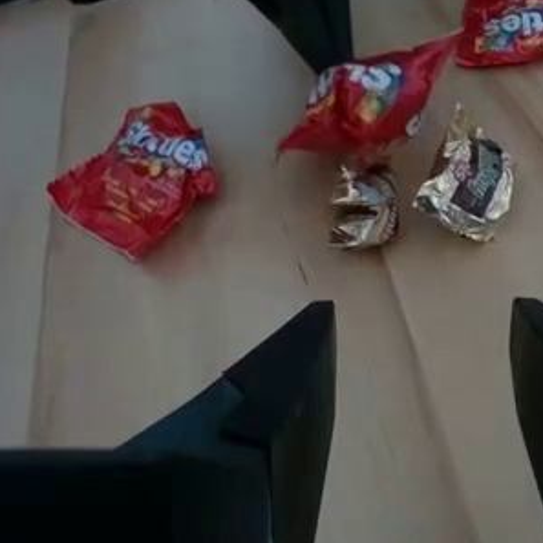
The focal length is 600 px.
If the gold-and-dark wrapper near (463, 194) were turned to face the red candy packet near (125, 194), would it be facing to the right or left in the photo?
(a) right
(b) left
b
After rotating the photo 90 degrees counterclockwise, is the red candy packet near (125, 194) lower or higher than the gold-and-dark wrapper?
(a) higher
(b) lower
b
